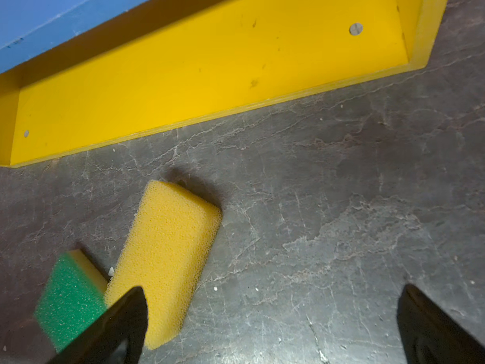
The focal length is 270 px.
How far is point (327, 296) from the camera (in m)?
0.189
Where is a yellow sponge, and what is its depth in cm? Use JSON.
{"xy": [177, 221], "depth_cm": 21.9}
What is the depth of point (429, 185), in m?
0.177
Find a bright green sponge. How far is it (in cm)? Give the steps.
Position in the image: (72, 303)
Endpoints: (38, 322), (98, 271)
Span in the image = √((98 - 38)² + (322 - 271)²) = 79 px
Real span ≈ 7.9 cm
Depth = focal length × real span / span in the image = 270 × 7.9 / 79 = 27.0 cm
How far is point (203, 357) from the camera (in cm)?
21.8
